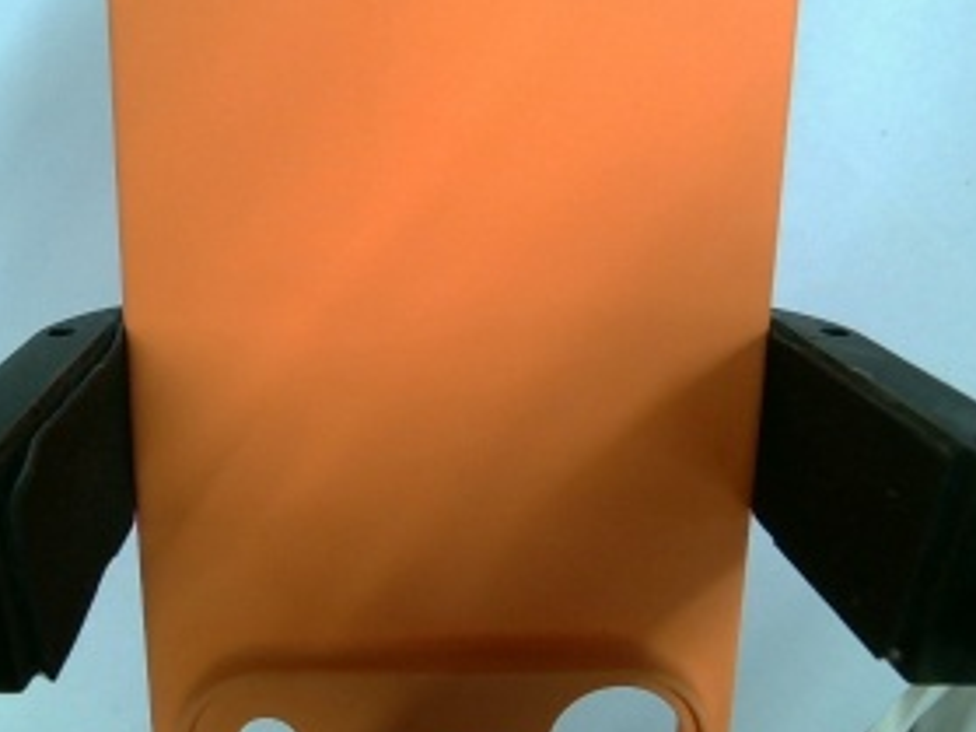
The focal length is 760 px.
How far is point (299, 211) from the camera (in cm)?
8.0
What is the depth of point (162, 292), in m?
0.082
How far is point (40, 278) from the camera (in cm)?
17.1
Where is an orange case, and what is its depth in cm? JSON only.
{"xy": [449, 124], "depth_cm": 7.8}
